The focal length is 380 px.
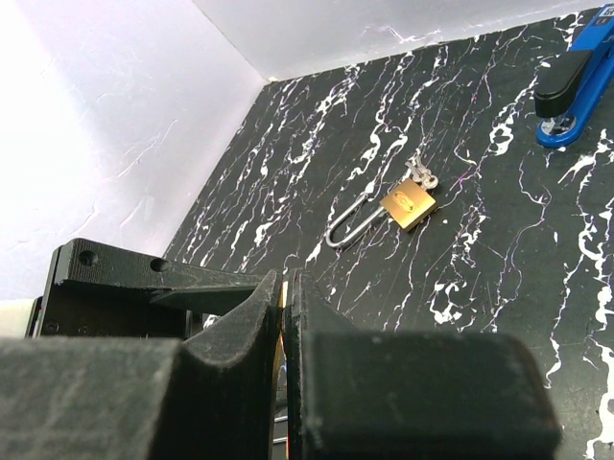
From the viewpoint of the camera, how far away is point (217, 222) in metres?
0.678

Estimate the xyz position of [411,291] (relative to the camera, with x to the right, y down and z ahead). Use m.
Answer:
(0.104, 0.058, 0.379)

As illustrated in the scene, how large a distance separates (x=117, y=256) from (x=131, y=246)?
604 mm

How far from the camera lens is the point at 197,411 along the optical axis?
0.150ft

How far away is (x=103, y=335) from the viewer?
18.3 centimetres

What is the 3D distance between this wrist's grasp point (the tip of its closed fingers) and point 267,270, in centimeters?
38.5

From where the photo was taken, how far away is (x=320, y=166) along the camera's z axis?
575 millimetres

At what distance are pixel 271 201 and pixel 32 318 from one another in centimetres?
45.1

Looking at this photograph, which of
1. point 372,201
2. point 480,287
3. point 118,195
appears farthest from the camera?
point 118,195

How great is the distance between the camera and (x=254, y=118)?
79.8 centimetres

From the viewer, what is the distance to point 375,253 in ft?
1.409

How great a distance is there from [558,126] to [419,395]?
1.369 ft

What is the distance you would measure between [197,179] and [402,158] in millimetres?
475

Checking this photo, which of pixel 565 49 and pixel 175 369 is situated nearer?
pixel 175 369

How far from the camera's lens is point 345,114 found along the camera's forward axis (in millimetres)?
603

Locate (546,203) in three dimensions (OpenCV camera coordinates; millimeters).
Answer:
(217, -27, 340)

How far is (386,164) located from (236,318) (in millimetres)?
430

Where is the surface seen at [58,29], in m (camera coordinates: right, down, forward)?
(-0.407, -0.333, 0.608)

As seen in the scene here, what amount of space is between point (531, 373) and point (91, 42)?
800mm

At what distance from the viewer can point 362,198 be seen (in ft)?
1.579

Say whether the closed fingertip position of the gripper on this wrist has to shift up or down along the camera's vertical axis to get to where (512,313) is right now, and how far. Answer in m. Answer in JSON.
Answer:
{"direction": "down", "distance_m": 0.050}

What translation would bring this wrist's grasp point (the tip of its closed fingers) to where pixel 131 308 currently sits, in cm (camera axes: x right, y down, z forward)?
(-8.5, 2.3, 4.8)

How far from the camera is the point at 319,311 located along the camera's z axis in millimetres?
98

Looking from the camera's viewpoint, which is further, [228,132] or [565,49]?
[228,132]

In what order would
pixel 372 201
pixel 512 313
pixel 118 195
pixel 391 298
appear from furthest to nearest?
pixel 118 195 → pixel 372 201 → pixel 391 298 → pixel 512 313

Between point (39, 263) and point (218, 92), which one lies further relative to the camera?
point (218, 92)

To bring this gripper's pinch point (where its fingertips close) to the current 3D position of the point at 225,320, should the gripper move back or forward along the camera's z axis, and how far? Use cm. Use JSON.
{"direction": "back", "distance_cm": 5.7}
